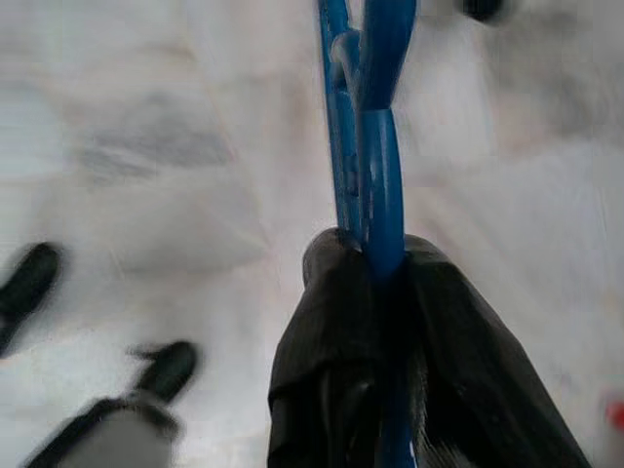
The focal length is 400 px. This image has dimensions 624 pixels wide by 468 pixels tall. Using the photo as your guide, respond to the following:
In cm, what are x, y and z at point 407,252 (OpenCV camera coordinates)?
(1.8, 0.4, 7.5)

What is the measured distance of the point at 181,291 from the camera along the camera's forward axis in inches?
24.95

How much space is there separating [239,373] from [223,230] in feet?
0.767

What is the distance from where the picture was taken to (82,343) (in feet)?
1.986

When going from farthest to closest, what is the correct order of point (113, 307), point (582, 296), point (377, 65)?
point (582, 296)
point (113, 307)
point (377, 65)

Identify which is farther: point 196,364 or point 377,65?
point 196,364

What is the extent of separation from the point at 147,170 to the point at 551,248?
0.777 metres

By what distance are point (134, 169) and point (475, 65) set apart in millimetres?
687

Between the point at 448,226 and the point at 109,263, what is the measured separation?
596 millimetres

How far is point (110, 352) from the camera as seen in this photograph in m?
0.609

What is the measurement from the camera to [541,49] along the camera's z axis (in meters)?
0.825

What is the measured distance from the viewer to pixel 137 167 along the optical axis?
0.650 meters

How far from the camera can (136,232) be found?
0.635m

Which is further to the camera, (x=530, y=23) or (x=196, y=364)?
(x=530, y=23)

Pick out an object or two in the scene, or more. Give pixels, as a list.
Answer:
- thin blue plastic hanger (375,147)

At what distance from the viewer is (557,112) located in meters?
0.818

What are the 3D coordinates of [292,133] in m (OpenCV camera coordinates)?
(-0.038, -0.174, 0.698)

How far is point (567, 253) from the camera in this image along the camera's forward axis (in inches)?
31.23
